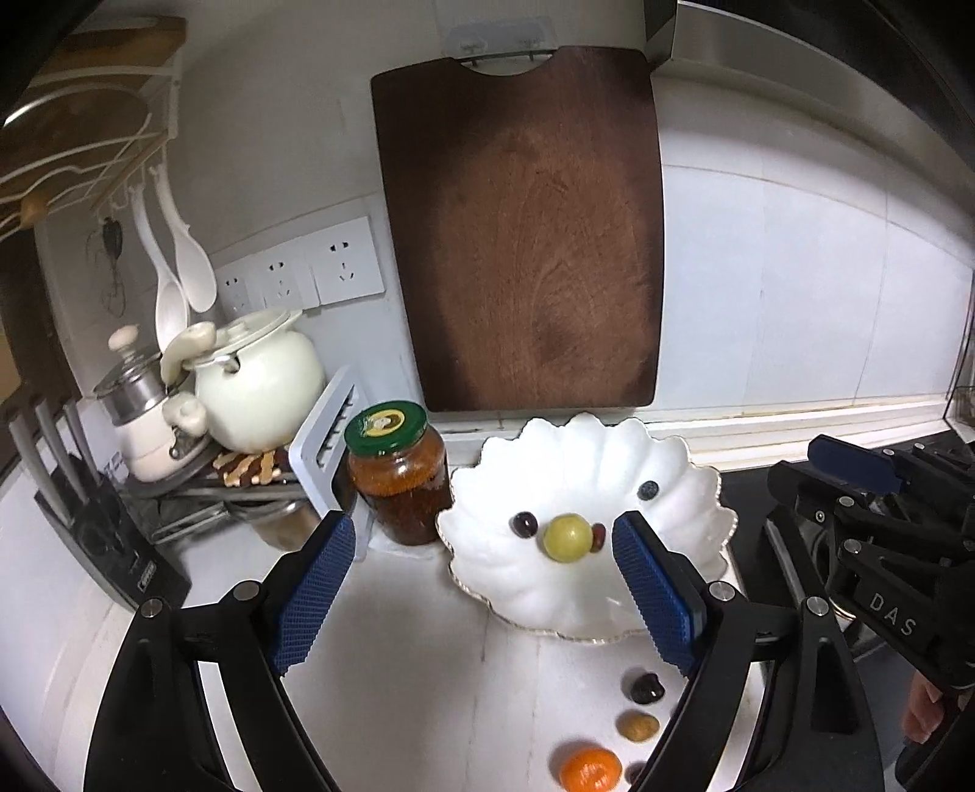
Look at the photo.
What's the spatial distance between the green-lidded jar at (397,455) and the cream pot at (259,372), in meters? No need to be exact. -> 0.16 m or so.
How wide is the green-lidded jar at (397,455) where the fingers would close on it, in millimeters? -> Maybe 93 mm.
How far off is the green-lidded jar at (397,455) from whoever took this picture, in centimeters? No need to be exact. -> About 33 cm from the camera.
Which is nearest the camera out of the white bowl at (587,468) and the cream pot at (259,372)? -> The nearer one is the cream pot.
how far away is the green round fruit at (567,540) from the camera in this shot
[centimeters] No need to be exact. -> I'd estimate 33 cm.
